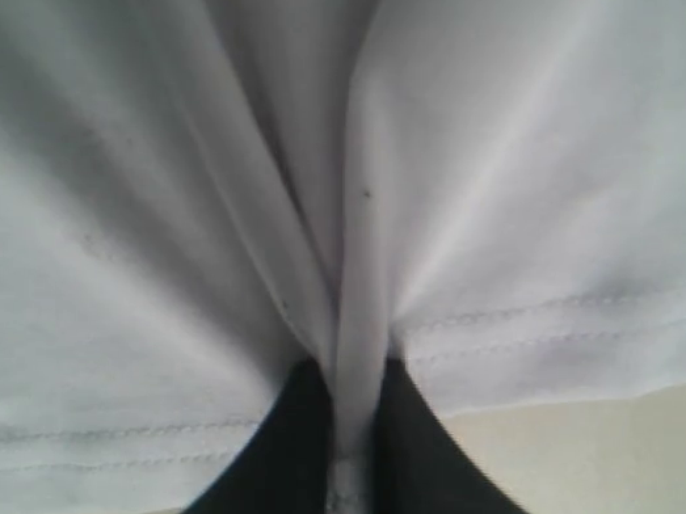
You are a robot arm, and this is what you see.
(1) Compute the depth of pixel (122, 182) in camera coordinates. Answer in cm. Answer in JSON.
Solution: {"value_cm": 11.3}
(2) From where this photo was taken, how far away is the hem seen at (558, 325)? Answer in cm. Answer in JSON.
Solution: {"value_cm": 13.1}
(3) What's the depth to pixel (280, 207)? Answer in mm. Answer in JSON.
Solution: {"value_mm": 112}
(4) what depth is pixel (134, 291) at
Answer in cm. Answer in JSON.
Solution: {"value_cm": 11.9}
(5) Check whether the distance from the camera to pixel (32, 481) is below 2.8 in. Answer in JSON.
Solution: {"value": false}
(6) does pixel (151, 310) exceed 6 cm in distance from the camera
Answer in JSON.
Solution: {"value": true}
